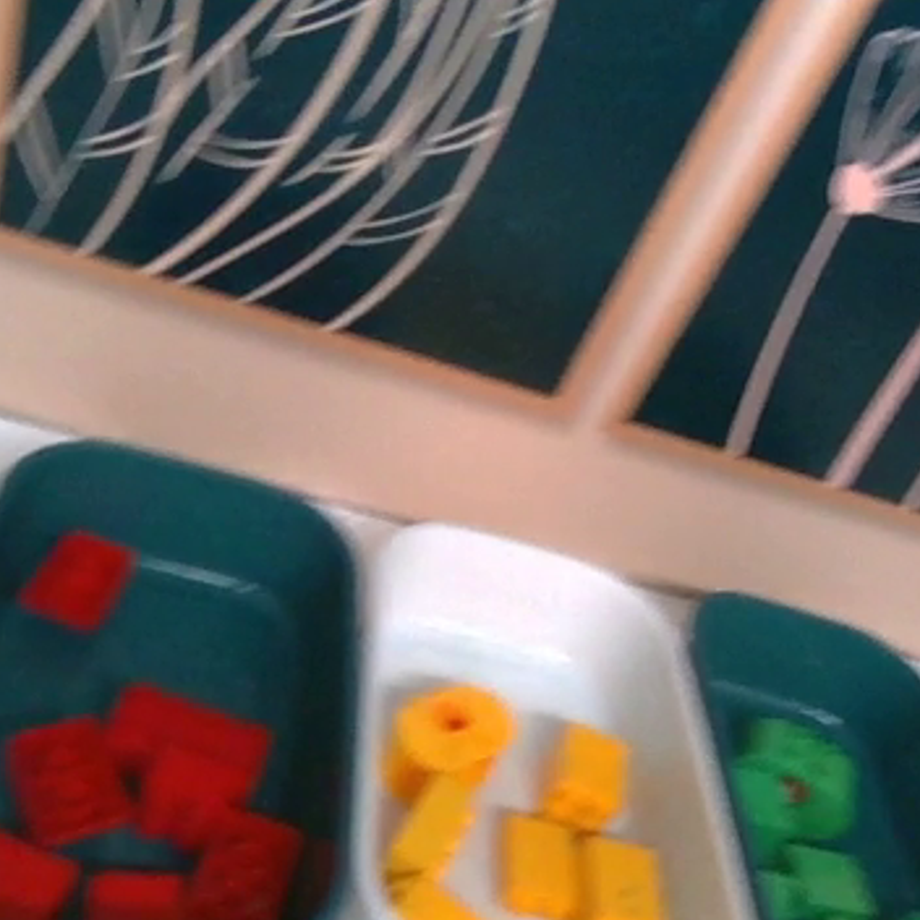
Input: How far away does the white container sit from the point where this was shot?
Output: around 55 centimeters
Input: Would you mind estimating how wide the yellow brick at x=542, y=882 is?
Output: around 3 centimeters
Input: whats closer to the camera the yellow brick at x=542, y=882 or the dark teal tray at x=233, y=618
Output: the yellow brick
